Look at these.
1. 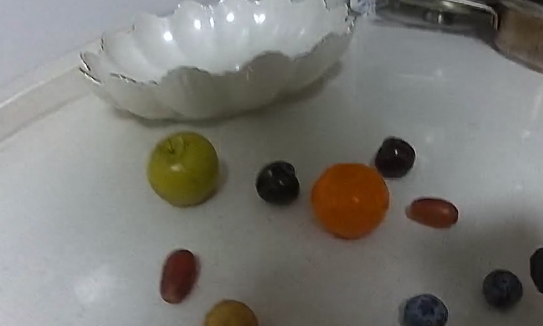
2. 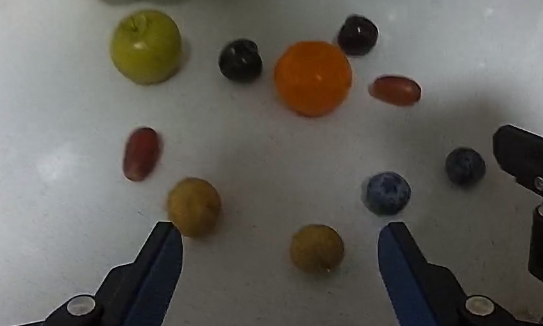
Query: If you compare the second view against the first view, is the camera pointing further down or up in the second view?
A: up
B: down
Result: B
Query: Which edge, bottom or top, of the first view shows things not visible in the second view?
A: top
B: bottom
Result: A
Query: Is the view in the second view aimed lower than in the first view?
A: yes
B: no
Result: A
